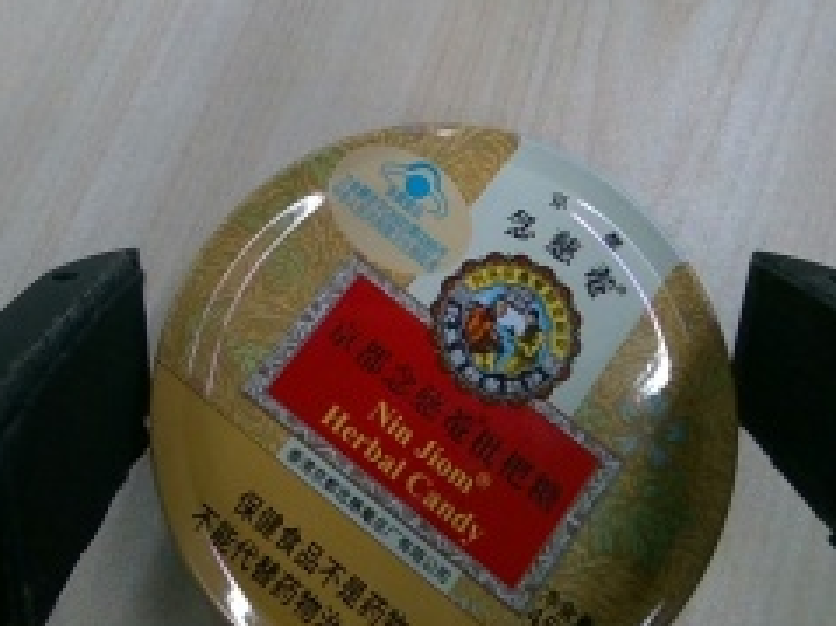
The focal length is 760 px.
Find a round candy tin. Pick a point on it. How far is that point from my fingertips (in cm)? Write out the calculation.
Where the fingertips would meet: pixel (439, 295), depth ≈ 11.4 cm
Round candy tin: pixel (442, 393), depth ≈ 9.1 cm
Ahead = object depth - fingertip depth = 9.1 - 11.4 = -2.3 cm
Right of the fingertips ≈ -0.2 cm
Down from the fingertips ≈ 1.0 cm
Distance = √(ahead² + right² + down²) = √((-2.3)² + (-0.2)² + 1.0²) = 2.5 cm
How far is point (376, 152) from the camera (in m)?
0.096
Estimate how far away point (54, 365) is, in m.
0.070
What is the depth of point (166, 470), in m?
0.085
